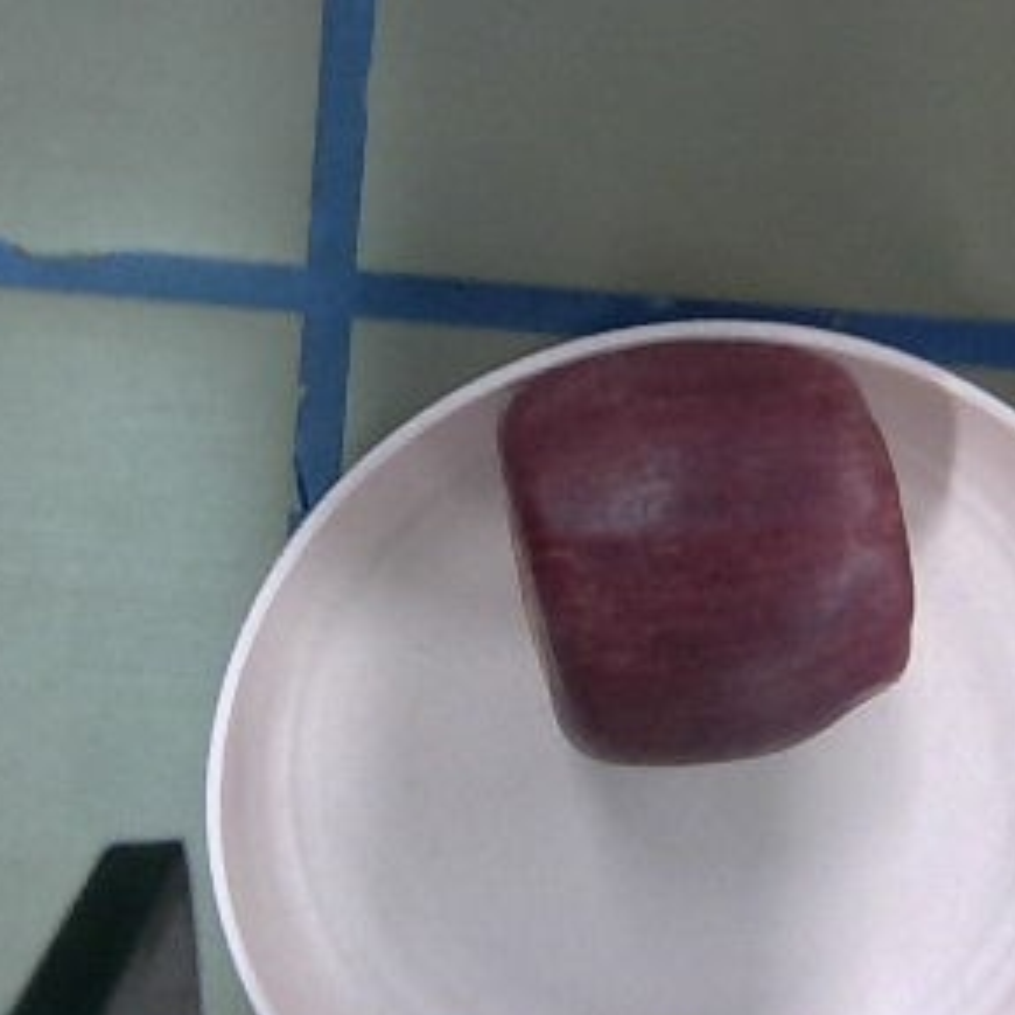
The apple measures 6 centimeters across.
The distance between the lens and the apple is 26 centimeters.
